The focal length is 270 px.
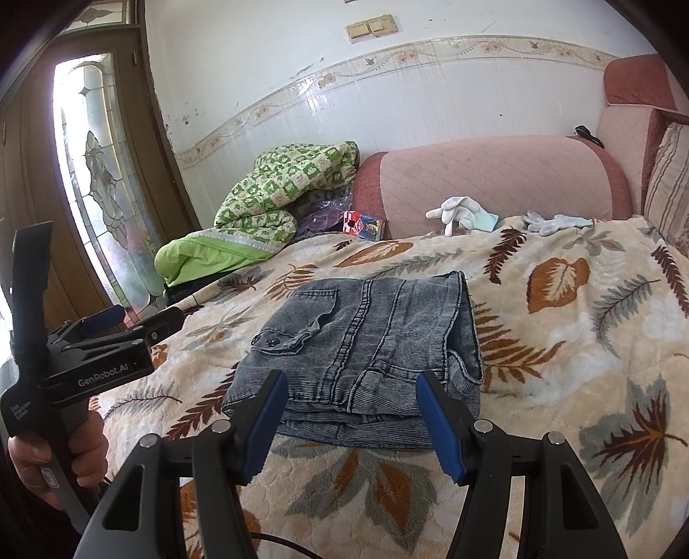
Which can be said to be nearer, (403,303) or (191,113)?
(403,303)

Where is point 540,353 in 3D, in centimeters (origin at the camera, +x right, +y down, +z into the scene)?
(19.8, 5.1, 21.8)

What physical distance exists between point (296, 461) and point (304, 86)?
1.088 m

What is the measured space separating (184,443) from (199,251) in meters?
0.678

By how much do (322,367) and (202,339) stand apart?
0.339 meters

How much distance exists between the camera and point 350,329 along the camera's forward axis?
26.6 centimetres

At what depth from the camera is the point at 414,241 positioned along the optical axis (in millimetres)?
569

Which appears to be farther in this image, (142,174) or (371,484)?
(142,174)

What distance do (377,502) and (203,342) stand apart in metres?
0.408

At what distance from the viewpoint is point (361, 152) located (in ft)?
2.713

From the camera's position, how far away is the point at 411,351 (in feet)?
0.735

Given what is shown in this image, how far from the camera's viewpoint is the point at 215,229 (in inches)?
24.53

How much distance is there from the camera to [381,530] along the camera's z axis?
0.131m

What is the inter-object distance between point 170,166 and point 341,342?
1.295 m

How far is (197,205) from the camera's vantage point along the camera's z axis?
3.619 feet

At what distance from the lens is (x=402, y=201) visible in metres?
0.602

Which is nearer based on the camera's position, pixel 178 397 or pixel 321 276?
pixel 178 397

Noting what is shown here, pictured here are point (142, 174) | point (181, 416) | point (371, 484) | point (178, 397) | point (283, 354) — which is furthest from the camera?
point (142, 174)

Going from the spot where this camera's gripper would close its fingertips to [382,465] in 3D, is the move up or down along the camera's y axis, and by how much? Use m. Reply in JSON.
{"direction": "down", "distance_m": 0.089}

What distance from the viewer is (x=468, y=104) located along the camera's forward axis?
0.611m

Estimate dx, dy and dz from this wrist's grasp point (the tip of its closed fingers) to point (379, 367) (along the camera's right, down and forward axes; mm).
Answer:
(24, 16, 86)

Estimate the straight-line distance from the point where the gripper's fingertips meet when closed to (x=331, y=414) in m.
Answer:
0.085

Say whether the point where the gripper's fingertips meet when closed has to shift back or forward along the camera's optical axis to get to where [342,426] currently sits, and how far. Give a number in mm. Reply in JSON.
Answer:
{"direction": "forward", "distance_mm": 74}

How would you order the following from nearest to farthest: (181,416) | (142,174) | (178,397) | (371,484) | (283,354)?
(371,484) < (283,354) < (181,416) < (178,397) < (142,174)

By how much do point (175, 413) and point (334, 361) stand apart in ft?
0.798

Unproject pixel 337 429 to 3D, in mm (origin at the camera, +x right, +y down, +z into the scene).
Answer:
(-9, 105, 203)

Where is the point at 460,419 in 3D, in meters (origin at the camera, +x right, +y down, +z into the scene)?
(0.038, 0.039, 0.078)
